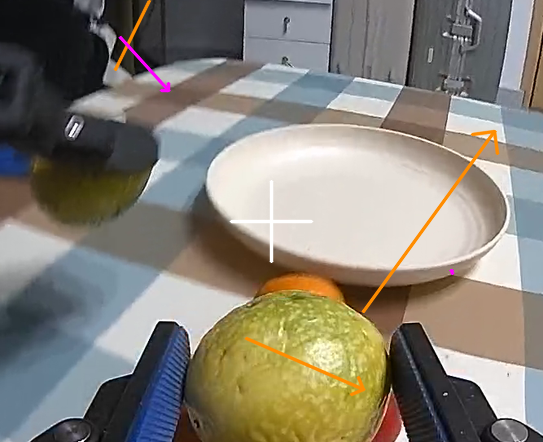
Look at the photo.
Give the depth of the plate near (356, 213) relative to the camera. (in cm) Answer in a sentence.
Measured from the camera, the plate near (356, 213) is 34.9 cm away.
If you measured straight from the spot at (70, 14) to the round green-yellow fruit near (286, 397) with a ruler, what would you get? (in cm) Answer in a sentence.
Measured in 3D, the distance from the spot at (70, 14) to the round green-yellow fruit near (286, 397) is 104.6 cm.
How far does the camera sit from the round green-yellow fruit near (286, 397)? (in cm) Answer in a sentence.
Relative to the camera, the round green-yellow fruit near (286, 397) sits at a depth of 10.1 cm.
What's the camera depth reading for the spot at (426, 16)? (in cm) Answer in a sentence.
The z-distance from the camera to the spot at (426, 16) is 184.3 cm.
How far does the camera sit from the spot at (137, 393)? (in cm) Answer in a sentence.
By my estimate, the spot at (137, 393) is 9.2 cm from the camera.
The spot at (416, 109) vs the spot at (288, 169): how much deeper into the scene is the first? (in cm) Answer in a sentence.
Compared with the spot at (288, 169), the spot at (416, 109) is farther from the lens by 18.0 cm.
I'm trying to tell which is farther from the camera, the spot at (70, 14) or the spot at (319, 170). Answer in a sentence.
Of the spot at (70, 14) and the spot at (319, 170), the more distant from the viewpoint is the spot at (70, 14).
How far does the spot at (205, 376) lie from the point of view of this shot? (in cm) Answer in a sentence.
The estimated depth of the spot at (205, 376) from the camera is 10.9 cm.
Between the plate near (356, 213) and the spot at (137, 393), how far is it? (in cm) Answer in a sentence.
The segment joining the spot at (137, 393) and the plate near (356, 213) has a length of 27.4 cm.
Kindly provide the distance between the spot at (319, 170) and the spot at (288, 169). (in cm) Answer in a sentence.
The real-world distance between the spot at (319, 170) and the spot at (288, 169) is approximately 2.5 cm.
